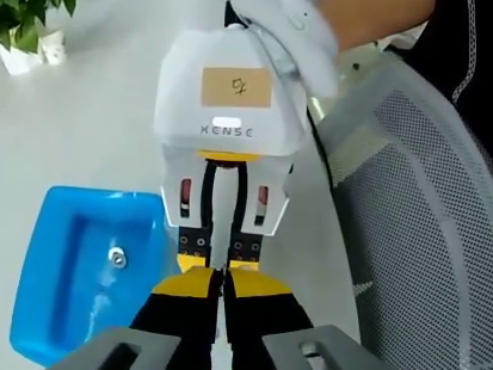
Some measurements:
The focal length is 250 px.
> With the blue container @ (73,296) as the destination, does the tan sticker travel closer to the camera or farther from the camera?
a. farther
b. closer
a.
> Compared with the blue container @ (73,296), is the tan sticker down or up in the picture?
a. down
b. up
b.
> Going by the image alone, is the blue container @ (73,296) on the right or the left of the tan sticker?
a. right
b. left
b.
